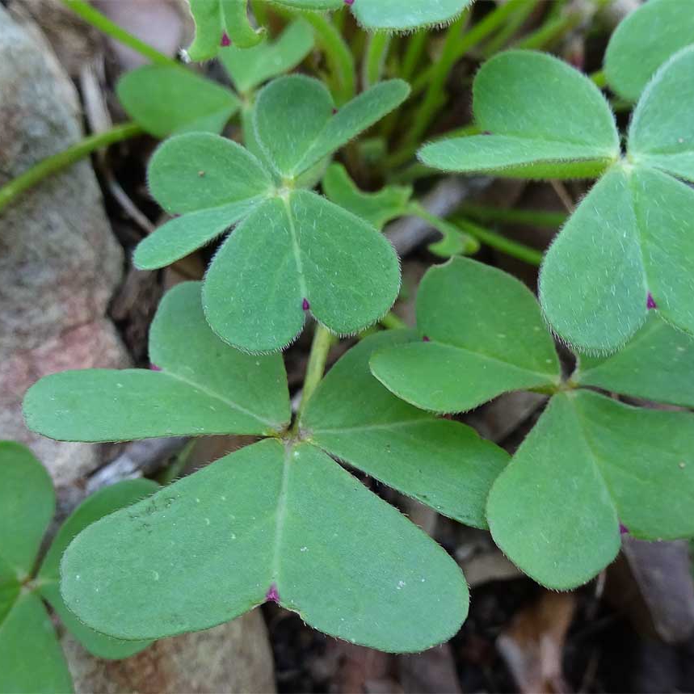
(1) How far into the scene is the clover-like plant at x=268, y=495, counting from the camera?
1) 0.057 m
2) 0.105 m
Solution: 1) 0.057 m
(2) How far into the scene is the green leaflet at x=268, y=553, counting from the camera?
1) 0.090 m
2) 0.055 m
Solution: 2) 0.055 m
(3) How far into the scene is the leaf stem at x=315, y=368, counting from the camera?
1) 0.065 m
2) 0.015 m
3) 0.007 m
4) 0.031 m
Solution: 1) 0.065 m
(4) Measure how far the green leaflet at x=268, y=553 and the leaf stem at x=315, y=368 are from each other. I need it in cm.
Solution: 1.4 cm
